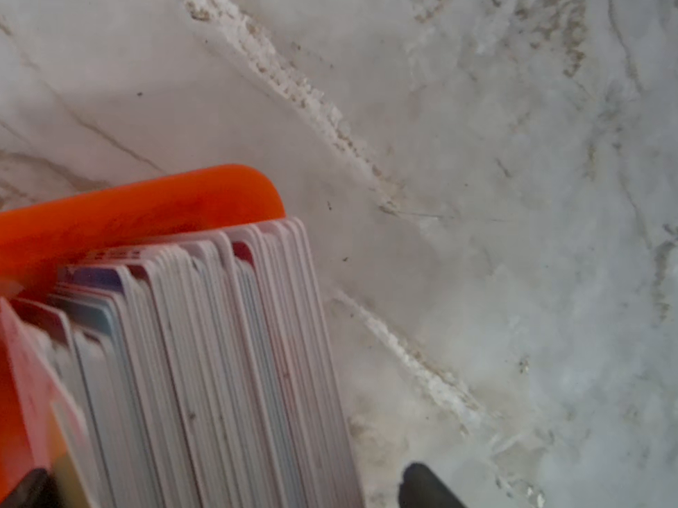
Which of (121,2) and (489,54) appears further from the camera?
(489,54)

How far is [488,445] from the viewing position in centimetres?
18.2

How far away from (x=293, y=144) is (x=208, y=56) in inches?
1.40

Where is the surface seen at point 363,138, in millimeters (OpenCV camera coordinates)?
(6, -35, 153)

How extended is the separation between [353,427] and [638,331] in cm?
11.9

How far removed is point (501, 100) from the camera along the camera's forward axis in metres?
0.174

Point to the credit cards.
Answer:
[223, 390]

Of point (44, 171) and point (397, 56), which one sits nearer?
point (44, 171)

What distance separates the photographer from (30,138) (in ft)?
0.362

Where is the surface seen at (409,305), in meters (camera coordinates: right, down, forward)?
(0.021, 0.015, 0.164)

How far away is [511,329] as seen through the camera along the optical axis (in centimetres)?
18.2

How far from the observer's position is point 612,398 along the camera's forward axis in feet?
0.670

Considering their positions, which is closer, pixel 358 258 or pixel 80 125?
pixel 80 125

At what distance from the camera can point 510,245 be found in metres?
0.180

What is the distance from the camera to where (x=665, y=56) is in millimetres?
204

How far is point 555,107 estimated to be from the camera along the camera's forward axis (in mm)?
184

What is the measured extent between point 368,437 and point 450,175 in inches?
3.35

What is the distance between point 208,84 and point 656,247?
17.7 centimetres
